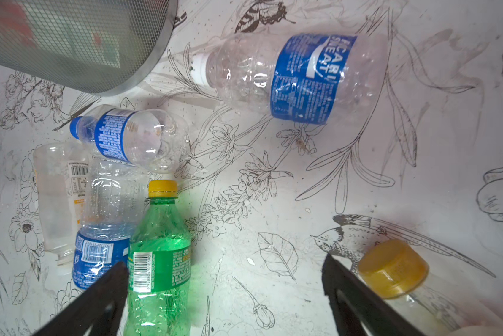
**Question:** Quick check: fingertips to the yellow-labelled bottle seen at (445, 312), along the approach axis, how far? In inches, please. Return JSON.
**Answer:** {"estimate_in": 1.1}

**Question:** From the hand camera, give the yellow-labelled bottle seen at (445, 312)'s vertical offset from the gripper centerline. In inches, please. Return JSON. Positive means up.
**Answer:** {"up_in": -3.2}

**Question:** The yellow-labelled bottle seen at (445, 312) right of the gripper? Return JSON.
**Answer:** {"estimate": true}

